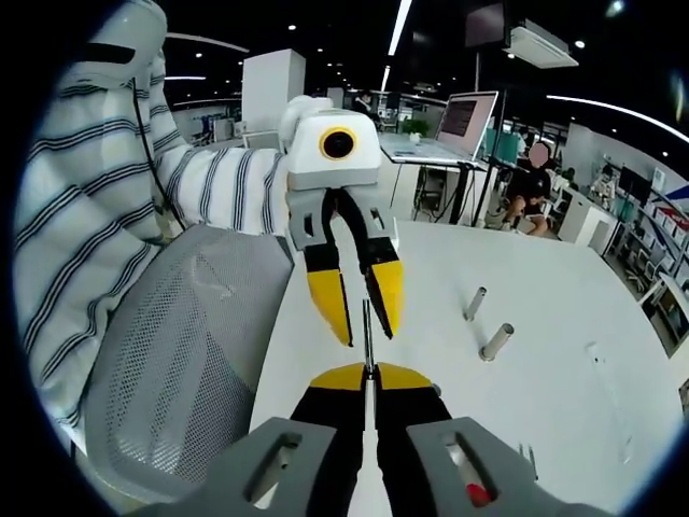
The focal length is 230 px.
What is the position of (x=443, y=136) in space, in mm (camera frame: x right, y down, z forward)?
(321, -489, 738)

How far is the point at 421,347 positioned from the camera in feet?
0.954

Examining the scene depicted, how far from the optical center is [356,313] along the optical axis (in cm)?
33.5

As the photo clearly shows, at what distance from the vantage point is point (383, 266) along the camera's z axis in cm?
14.8

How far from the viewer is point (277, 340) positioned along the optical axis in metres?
0.285

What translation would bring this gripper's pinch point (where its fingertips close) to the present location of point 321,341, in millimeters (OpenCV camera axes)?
(-55, 43, 166)

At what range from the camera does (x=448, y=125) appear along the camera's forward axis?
2.301 feet

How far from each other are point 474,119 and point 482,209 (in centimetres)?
163.9

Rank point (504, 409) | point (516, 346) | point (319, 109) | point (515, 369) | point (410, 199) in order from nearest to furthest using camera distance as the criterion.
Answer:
point (319, 109)
point (504, 409)
point (515, 369)
point (516, 346)
point (410, 199)

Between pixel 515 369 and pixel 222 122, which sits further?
pixel 222 122

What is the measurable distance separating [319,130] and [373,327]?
0.259m

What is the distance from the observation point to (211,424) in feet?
0.543

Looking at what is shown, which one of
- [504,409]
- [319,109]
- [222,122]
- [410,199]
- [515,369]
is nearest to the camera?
[319,109]

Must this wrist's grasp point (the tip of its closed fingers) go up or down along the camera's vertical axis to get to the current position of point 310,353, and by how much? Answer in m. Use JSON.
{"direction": "down", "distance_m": 0.055}

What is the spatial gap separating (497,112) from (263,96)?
340.4 cm

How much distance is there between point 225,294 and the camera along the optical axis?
279mm

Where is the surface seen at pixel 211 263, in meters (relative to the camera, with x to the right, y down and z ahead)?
(-0.204, 0.000, 0.269)

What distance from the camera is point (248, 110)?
289.9 cm

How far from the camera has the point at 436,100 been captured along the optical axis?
161.94 inches

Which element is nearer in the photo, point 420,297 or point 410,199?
point 420,297

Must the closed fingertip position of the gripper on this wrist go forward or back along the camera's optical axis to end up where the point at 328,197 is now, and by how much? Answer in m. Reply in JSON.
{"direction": "forward", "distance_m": 0.063}

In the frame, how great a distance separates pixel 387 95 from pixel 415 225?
5.168m

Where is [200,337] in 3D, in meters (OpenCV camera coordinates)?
(-0.190, 0.089, 0.215)

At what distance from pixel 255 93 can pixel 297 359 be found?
13.608 ft

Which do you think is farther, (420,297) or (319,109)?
(420,297)

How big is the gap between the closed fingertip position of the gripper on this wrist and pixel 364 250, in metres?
0.080

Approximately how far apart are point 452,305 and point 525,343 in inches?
5.93
